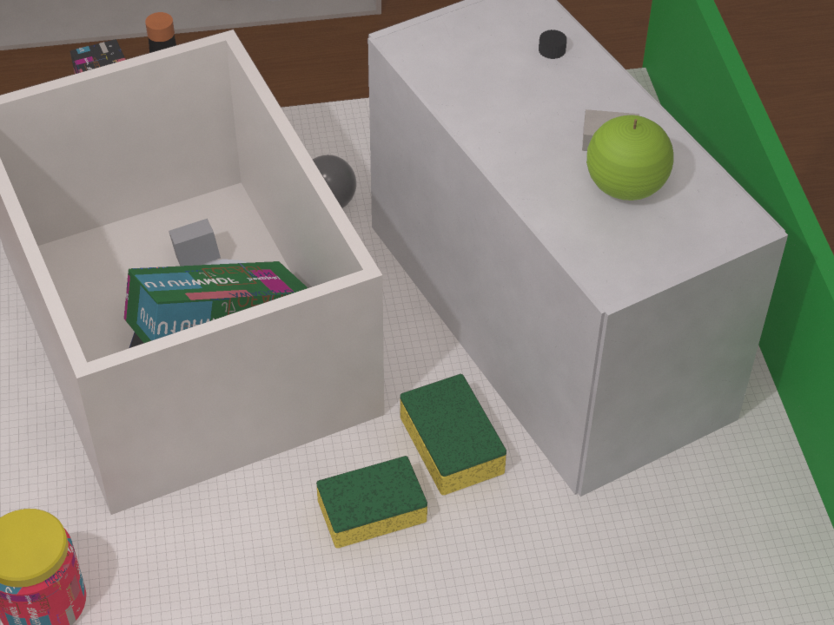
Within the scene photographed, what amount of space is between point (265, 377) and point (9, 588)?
30.8 cm

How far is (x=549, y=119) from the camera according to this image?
155.2 cm

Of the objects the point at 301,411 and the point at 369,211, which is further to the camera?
the point at 369,211

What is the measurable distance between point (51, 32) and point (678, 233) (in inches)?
85.38

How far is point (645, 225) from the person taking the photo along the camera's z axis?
1459 mm

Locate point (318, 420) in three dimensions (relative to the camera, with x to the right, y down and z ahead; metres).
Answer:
(-0.101, 0.111, 1.621)

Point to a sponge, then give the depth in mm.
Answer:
(372,502), 1552 mm

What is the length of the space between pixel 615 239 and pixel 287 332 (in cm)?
32.1

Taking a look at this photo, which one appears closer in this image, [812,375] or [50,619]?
[50,619]

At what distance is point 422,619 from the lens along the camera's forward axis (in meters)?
1.506

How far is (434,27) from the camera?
1643mm

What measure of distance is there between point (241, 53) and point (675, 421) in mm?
608

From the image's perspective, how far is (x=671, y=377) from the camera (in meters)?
1.524

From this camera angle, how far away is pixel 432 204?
1.648m

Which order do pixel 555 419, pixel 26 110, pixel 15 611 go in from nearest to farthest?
1. pixel 15 611
2. pixel 555 419
3. pixel 26 110

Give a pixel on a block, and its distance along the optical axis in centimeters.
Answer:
(195, 243), 175.0 centimeters

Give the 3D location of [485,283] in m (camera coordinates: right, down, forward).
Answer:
(0.069, -0.029, 1.600)

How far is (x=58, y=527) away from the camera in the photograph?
4.739 feet

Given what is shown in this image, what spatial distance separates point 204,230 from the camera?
5.756ft
